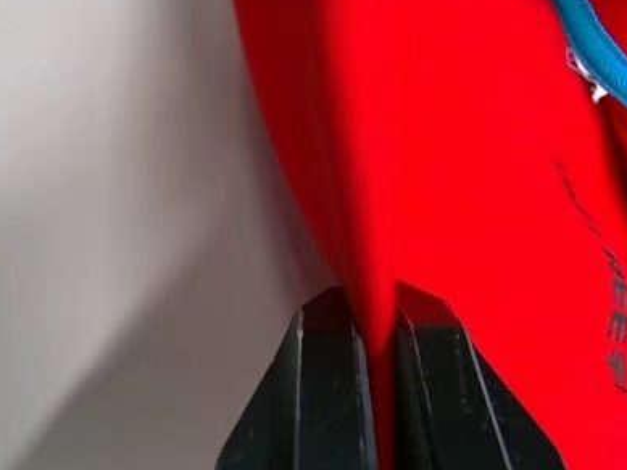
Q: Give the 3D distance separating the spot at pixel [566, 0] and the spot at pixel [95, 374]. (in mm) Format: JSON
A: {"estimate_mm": 174}
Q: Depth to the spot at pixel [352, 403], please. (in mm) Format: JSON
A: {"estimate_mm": 65}
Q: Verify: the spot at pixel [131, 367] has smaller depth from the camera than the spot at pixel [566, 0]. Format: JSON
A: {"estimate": true}
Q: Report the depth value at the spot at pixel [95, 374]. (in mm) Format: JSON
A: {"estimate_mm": 107}
